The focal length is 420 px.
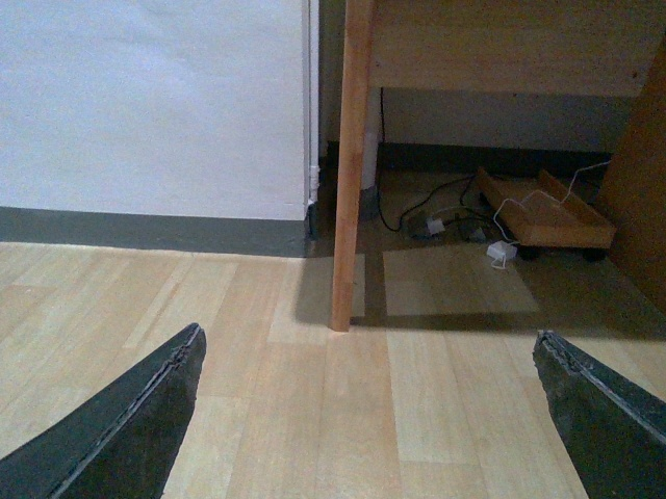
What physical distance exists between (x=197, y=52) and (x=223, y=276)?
0.500 metres

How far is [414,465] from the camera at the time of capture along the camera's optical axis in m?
0.626

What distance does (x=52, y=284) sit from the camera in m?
0.978

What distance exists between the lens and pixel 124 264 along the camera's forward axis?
3.473ft

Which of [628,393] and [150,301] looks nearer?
[628,393]

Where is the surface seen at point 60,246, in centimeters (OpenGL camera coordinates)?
(-71.2, 2.2, -107.9)

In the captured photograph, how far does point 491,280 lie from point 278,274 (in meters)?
0.541

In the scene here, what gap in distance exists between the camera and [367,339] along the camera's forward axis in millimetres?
861

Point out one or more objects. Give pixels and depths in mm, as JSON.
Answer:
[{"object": "floor", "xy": [313, 417], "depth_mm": 696}]

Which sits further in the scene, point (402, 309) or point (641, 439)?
point (402, 309)

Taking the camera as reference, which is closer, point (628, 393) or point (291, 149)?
point (628, 393)

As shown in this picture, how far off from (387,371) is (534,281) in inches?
20.33

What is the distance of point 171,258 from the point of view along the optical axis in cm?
108.7

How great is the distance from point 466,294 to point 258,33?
29.04 inches

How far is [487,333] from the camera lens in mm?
891

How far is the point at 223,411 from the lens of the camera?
702mm

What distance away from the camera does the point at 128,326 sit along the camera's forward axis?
34.09 inches

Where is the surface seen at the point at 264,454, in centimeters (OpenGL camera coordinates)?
(-10.4, -30.8, -63.7)
